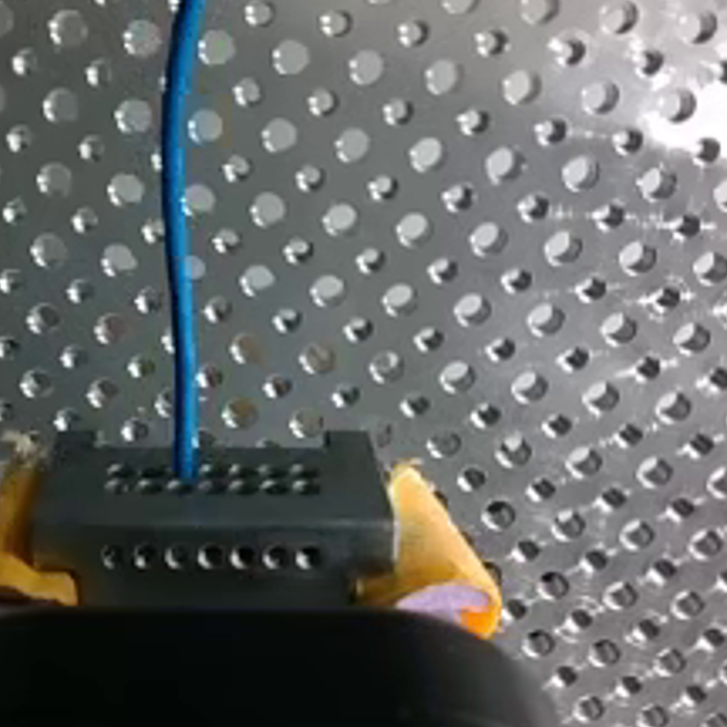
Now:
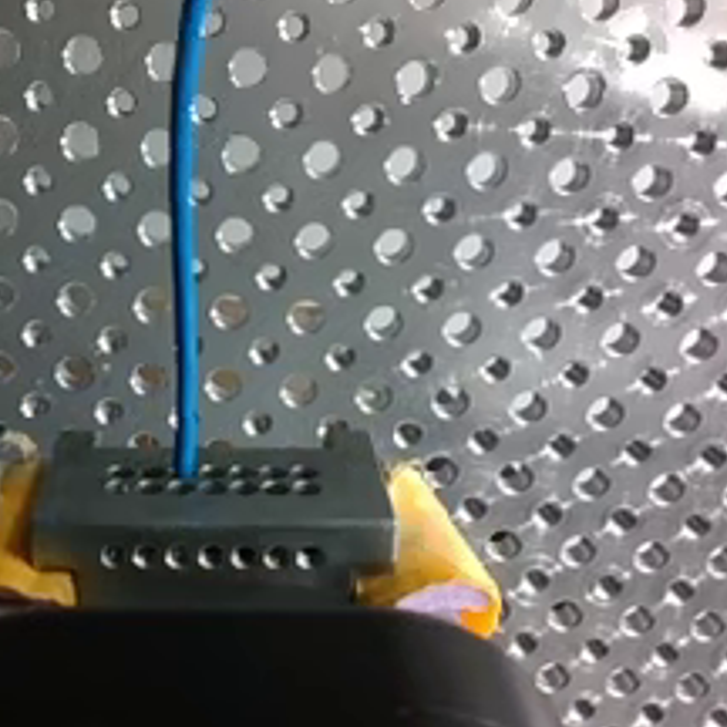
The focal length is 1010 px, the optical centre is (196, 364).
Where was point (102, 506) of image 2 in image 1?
on the gripper
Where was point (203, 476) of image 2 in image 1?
on the gripper
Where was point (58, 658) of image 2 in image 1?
on the gripper
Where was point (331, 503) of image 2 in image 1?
on the gripper
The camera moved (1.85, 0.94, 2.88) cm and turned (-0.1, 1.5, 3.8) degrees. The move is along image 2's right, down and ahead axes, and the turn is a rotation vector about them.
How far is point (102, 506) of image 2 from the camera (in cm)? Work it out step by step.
In image 1: it moves with the camera, so can't triangulate
Depth ≈ 11.8 cm
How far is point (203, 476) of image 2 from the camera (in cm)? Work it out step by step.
In image 1: it moves with the camera, so can't triangulate
Depth ≈ 12.3 cm
